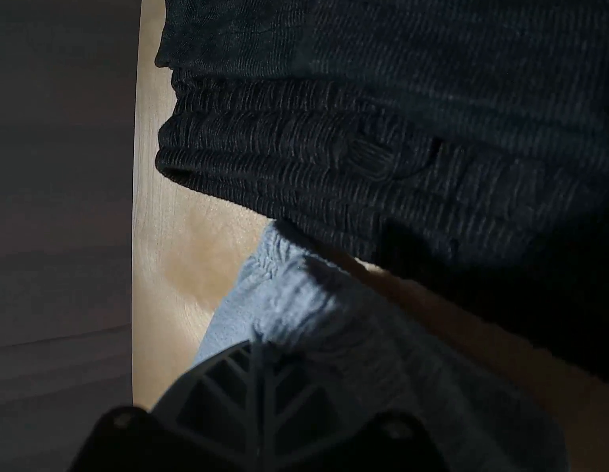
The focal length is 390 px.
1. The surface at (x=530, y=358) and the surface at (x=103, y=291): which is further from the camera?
The surface at (x=103, y=291)
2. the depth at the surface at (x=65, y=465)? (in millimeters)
About 889 mm
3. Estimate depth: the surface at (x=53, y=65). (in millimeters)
About 655 mm
